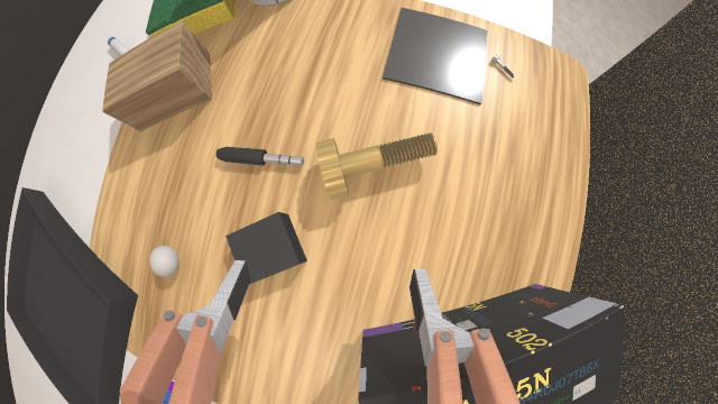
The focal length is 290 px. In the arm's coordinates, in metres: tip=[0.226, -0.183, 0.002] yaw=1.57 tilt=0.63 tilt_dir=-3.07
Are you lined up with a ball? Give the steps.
Ball: at (164, 260)
Where the gripper would land if lowered straight down: (342, 262)
Error right in the image ≈ -0.133 m
Error up in the image ≈ -0.008 m
Image right, in the arm's axes = (cos(yaw), sin(yaw)) = (cos(1.57), sin(1.57)) = (0.001, 1.000)
Image up, in the arm's axes = (-sin(yaw), cos(yaw)) = (-1.000, 0.001)
Move = error right * image right + error up * image up = -0.133 * (0.001, 1.000) + (-0.008) * (-1.000, 0.001) = (0.008, -0.133) m
Target = tip + move = (0.226, -0.183) + (0.008, -0.133) = (0.234, -0.316) m
Distance to move = sqrt(0.008^2 + (-0.133)^2) = 0.133 m
Lined up (within 0.02 m)? 0.133 >= 0.02, so no
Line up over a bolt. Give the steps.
Bolt: at (367, 159)
Where the gripper would land if lowered straight down: (342, 262)
Error right in the image ≈ 0.015 m
Error up in the image ≈ 0.066 m
Image right, in the arm's axes = (cos(yaw), sin(yaw)) = (cos(1.57), sin(1.57)) = (0.001, 1.000)
Image up, in the arm's axes = (-sin(yaw), cos(yaw)) = (-1.000, 0.001)
Move = error right * image right + error up * image up = 0.015 * (0.001, 1.000) + 0.066 * (-1.000, 0.001) = (-0.066, 0.015) m
Target = tip + move = (0.226, -0.183) + (-0.066, 0.015) = (0.160, -0.168) m
Distance to move = sqrt((-0.066)^2 + 0.015^2) = 0.068 m
Lined up to begin with (within 0.02 m)? 0.068 >= 0.02, so no
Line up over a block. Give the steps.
Block: at (267, 246)
Where the gripper would land if lowered straight down: (342, 262)
Error right in the image ≈ -0.047 m
Error up in the image ≈ 0.010 m
Image right, in the arm's axes = (cos(yaw), sin(yaw)) = (cos(1.57), sin(1.57)) = (0.001, 1.000)
Image up, in the arm's axes = (-sin(yaw), cos(yaw)) = (-1.000, 0.001)
Move = error right * image right + error up * image up = -0.047 * (0.001, 1.000) + 0.010 * (-1.000, 0.001) = (-0.010, -0.047) m
Target = tip + move = (0.226, -0.183) + (-0.010, -0.047) = (0.216, -0.230) m
Distance to move = sqrt((-0.010)^2 + (-0.047)^2) = 0.048 m
Lined up to begin with (within 0.02 m)? 0.048 >= 0.02, so no
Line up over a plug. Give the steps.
Plug: at (255, 156)
Where the gripper would land if lowered straight down: (342, 262)
Error right in the image ≈ -0.065 m
Error up in the image ≈ 0.072 m
Image right, in the arm's axes = (cos(yaw), sin(yaw)) = (cos(1.57), sin(1.57)) = (0.001, 1.000)
Image up, in the arm's axes = (-sin(yaw), cos(yaw)) = (-1.000, 0.001)
Move = error right * image right + error up * image up = -0.065 * (0.001, 1.000) + 0.072 * (-1.000, 0.001) = (-0.072, -0.065) m
Target = tip + move = (0.226, -0.183) + (-0.072, -0.065) = (0.154, -0.248) m
Distance to move = sqrt((-0.072)^2 + (-0.065)^2) = 0.097 m
Lined up to begin with (within 0.02 m)? 0.097 >= 0.02, so no
